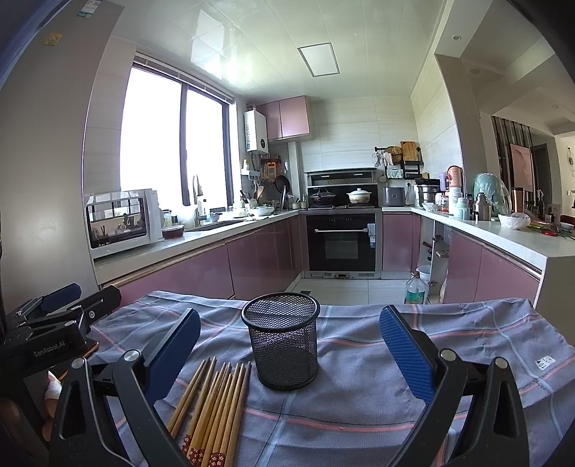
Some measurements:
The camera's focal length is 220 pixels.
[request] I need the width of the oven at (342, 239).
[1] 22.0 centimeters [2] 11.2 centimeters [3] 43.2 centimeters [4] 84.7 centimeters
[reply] 4
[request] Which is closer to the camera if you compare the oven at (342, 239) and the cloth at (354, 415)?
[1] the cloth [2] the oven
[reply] 1
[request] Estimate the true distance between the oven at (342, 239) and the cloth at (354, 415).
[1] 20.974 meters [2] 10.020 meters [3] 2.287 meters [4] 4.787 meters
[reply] 3
